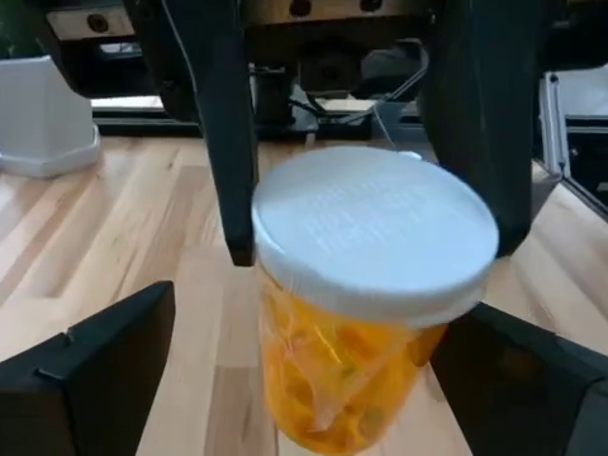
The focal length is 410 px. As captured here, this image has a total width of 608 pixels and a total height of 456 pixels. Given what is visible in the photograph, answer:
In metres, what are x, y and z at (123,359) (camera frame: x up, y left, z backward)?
(-0.024, 0.033, -0.072)

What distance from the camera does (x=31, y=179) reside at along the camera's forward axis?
0.48 m

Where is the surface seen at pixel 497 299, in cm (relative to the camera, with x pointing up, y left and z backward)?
(-6.1, -16.4, -36.5)

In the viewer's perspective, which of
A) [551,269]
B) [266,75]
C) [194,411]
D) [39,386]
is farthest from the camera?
[266,75]

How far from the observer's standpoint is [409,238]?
68mm

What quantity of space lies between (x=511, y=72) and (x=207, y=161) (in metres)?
0.50

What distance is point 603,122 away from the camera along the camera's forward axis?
691 millimetres

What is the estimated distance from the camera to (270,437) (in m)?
0.25

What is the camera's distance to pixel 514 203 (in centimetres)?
8.1

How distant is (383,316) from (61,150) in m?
0.53

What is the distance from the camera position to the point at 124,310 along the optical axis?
0.08 meters

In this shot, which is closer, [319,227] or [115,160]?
[319,227]

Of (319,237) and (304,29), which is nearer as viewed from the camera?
(319,237)

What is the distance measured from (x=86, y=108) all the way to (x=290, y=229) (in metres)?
0.53

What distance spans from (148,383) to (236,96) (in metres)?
0.06

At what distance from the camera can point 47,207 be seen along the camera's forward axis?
1.419 feet

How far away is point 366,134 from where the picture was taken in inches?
24.64

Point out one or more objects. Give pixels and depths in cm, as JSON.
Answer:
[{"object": "orange medicine bottle", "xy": [366, 241], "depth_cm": 6.7}]
